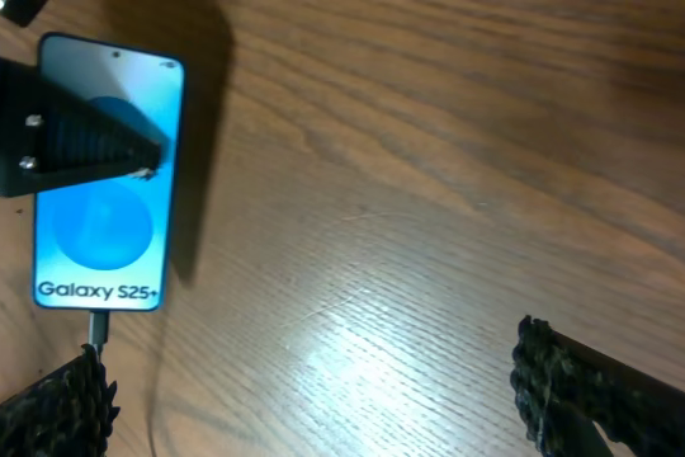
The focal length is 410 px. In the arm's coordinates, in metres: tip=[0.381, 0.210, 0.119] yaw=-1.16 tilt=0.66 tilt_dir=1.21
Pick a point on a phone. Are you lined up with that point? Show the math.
Phone: pixel (102, 217)
Where the gripper would land if lowered straight down: (420, 299)
Offset right in the image ≈ -0.167 m
Offset up in the image ≈ 0.041 m
Image right, in the arm's axes = (cos(yaw), sin(yaw)) = (cos(-1.16), sin(-1.16)) = (0.399, -0.917)
Image up, in the arm's axes = (-sin(yaw), cos(yaw)) = (0.917, 0.399)
Move = offset right × image right + offset up × image up = -0.167 × (0.399, -0.917) + 0.041 × (0.917, 0.399) = (-0.029, 0.169) m
Target = tip + move = (0.381, 0.210) + (-0.029, 0.169) = (0.352, 0.379) m
Length of the move = √((-0.029)² + 0.169²) = 0.171 m
Lined up (within 0.02 m)? 0.171 ≥ 0.02, so no
